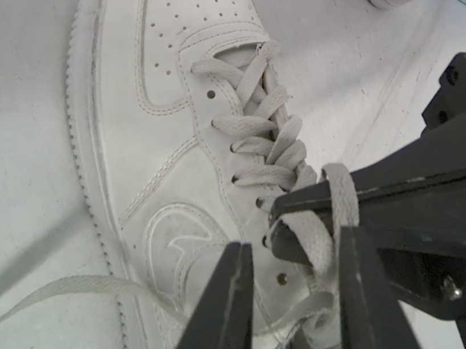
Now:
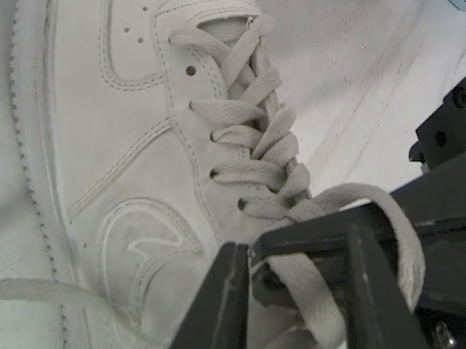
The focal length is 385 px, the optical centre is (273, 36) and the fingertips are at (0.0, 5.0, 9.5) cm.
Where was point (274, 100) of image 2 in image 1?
[283, 113]
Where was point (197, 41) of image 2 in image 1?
[215, 69]
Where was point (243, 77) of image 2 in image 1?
[256, 96]
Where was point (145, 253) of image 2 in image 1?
[182, 248]
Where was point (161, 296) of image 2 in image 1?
[198, 283]
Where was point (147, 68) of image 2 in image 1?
[175, 95]
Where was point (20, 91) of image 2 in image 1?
[75, 123]
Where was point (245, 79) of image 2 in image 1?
[258, 97]
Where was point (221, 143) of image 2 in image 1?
[240, 153]
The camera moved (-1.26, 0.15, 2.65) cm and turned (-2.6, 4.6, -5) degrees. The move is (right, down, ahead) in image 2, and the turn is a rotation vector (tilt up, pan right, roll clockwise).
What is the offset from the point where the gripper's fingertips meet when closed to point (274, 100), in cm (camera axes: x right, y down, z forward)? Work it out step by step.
Match in image 1: (283, 113)
Lens distortion: small
With the camera's turn undone = (283, 113) rotated by (2.6, -4.6, 5) degrees = (246, 94)
Disparity in x = 246 − 274 = -28 px
Pixels from centre = 246 − 273 = -27 px
Depth = (focal length × move right − pixels from centre × move ahead) ÷ disparity = (385 × (-1.26) − (-27) × 2.65) ÷ (-28) = (-485.1 − (-71.55)) ÷ (-28) = -413.55 ÷ (-28) = 14.8 cm
Right of the camera ≈ 0.0 cm
Down from the camera ≈ 2.3 cm
Offset = (right, down, depth) − fingertips = (0.0, 2.3, 14.8) − (0.0, 5.0, 9.5) = (0.0, -2.7, 5.3) cm
Between the fingers? no
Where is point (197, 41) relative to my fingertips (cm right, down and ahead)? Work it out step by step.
Match in image 1: (215, 69)
Lens distortion: small
With the camera's turn undone = (215, 69) rotated by (2.6, -4.6, 5) degrees = (181, 45)
Disparity in x = 181 − 197 = -16 px
Pixels from centre = 181 − 273 = -92 px
Depth = (focal length × move right − pixels from centre × move ahead) ÷ disparity = (385 × (-1.26) − (-92) × 2.65) ÷ (-16) = (-485.1 − (-243.8)) ÷ (-16) = -241.3 ÷ (-16) = 15.1 cm
Right of the camera = (x − centre x) × depth ÷ focal length = (197 − 273) × 15.1 ÷ 385 = -3.0 cm
Down from the camera = (y − centre y) × depth ÷ focal length = (41 − 36) × 15.1 ÷ 385 = 0.2 cm
Offset = (right, down, depth) − fingertips = (-3.0, 0.2, 15.1) − (0.0, 5.0, 9.5) = (-3.0, -4.8, 5.6) cm
Between the fingers? no
